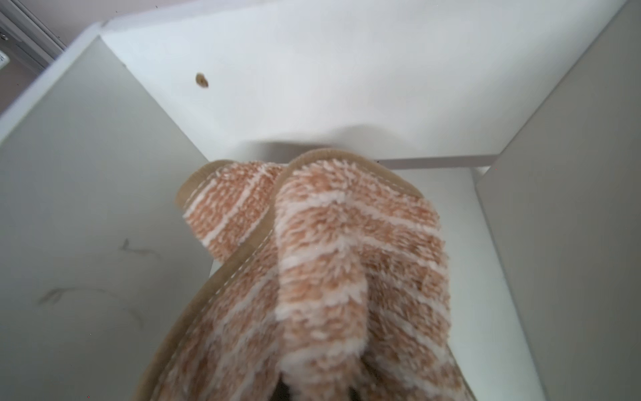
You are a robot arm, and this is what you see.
closer one? pixel (167,159) / pixel (149,60) -> pixel (149,60)
What is the Euclidean distance between pixel (548,110) and pixel (149,60)? -> 16.5 cm
Find the depth of pixel (132,136). -> 10.0 cm
What's the z-distance of pixel (543,192) from the camera? -> 9.7 cm
Depth check: which is nearer the camera, pixel (488,90) or pixel (289,138)? -> pixel (488,90)
